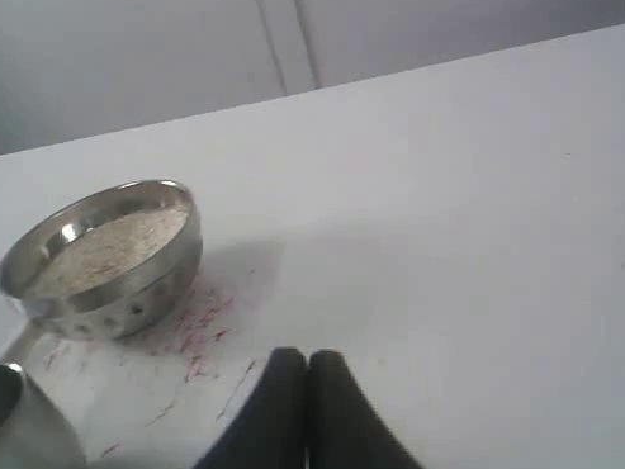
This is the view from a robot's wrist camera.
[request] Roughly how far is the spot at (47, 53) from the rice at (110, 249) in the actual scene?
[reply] 0.780 m
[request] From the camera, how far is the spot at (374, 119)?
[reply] 0.634 m
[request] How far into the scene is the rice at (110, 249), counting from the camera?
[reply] 0.447 m
